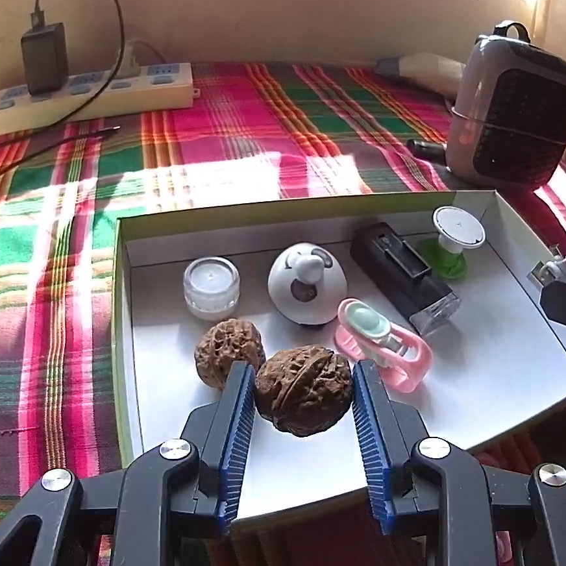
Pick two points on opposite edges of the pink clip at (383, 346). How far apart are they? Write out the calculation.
True span ≈ 4.9 cm
Edge pixels: (337, 310), (423, 377)
Apparent span = √((423 - 337)² + (377 - 310)²) = 109 px
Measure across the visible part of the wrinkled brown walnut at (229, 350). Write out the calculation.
True span ≈ 2.9 cm
Edge pixels: (196, 369), (259, 334)
Apparent span = √((259 - 196)² + (369 - 334)²) = 72 px
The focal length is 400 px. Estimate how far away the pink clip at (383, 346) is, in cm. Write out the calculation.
Distance from the camera = focal length · true span / apparent span = 400 · 4.9 / 109 = 18.0 cm
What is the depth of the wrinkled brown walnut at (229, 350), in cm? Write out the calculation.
Distance from the camera = focal length · true span / apparent span = 400 · 2.9 / 72 = 16.1 cm
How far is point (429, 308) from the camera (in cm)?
19.2
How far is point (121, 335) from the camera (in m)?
0.15
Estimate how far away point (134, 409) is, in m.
0.14
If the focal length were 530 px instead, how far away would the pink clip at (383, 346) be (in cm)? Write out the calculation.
Distance from the camera = focal length · true span / apparent span = 530 · 4.9 / 109 = 23.8 cm
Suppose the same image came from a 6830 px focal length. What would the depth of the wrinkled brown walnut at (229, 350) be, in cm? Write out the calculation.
Distance from the camera = focal length · true span / apparent span = 6830 · 2.9 / 72 = 275.1 cm
